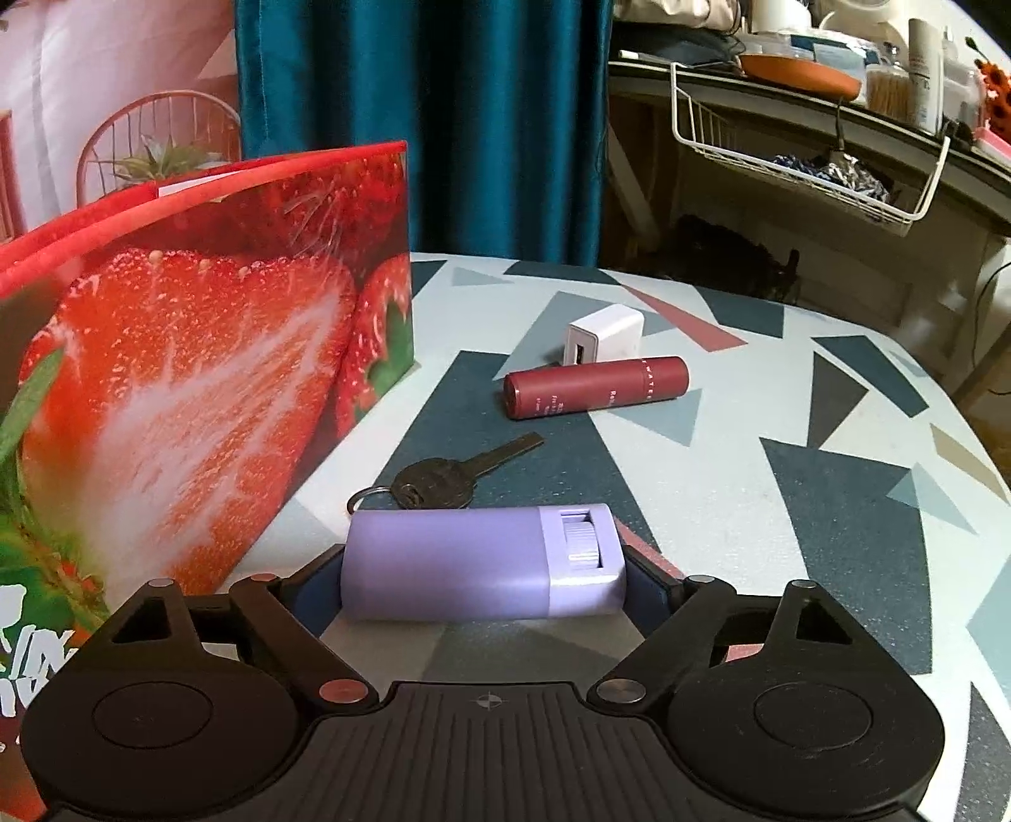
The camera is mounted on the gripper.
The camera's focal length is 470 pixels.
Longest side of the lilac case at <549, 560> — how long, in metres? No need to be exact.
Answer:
Looks like 0.07 m.
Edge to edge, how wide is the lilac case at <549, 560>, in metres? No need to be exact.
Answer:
It's about 0.03 m across.
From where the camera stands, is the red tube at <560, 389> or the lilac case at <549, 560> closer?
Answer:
The lilac case.
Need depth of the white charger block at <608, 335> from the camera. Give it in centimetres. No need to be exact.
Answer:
25 cm, roughly.
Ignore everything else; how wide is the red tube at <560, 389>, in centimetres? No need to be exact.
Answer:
Just about 2 cm.
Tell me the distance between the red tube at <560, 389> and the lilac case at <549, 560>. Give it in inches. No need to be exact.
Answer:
Just about 5 in.
